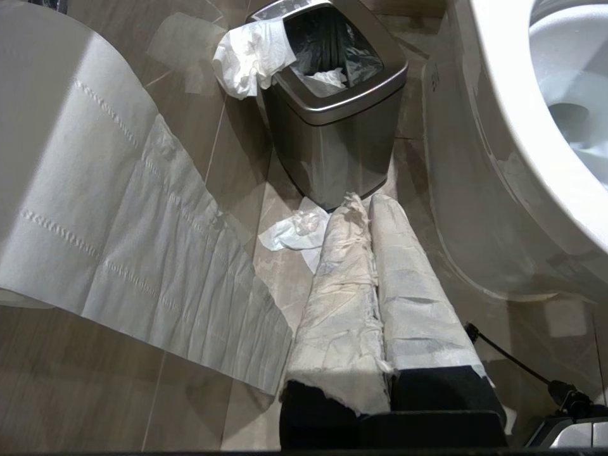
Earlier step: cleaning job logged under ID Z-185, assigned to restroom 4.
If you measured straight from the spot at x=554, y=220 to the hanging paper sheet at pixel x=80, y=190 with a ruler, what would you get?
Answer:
Around 0.330 metres
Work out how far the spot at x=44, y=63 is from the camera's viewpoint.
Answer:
Around 0.142 metres
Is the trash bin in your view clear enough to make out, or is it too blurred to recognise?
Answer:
Clear enough to make out
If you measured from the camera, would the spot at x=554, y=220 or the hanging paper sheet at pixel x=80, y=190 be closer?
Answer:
The hanging paper sheet at pixel x=80, y=190
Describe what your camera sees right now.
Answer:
Your two tape-wrapped gripper fingers point toward a metallic trash bin with crumpled paper on its rim and on the floor beside it, with a white toilet on the right and a long strip of white paper hanging on the left.
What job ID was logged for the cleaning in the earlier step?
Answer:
Z-185
